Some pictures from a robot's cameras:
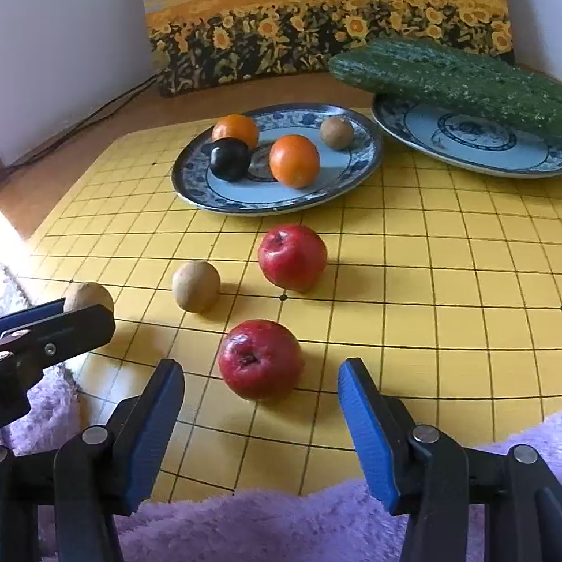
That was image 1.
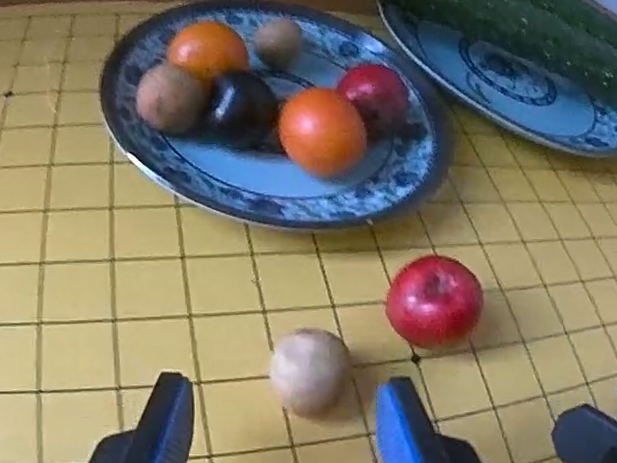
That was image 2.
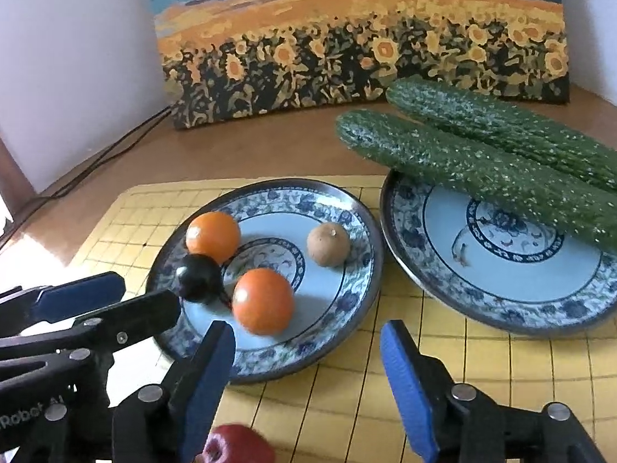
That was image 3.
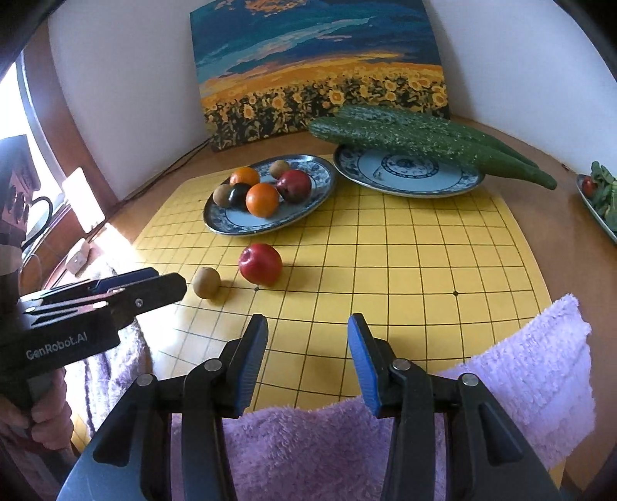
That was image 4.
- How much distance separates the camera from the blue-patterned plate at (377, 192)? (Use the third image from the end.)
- I'd estimate 208 millimeters.
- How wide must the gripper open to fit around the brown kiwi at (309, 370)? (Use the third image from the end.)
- Approximately 23 millimeters.
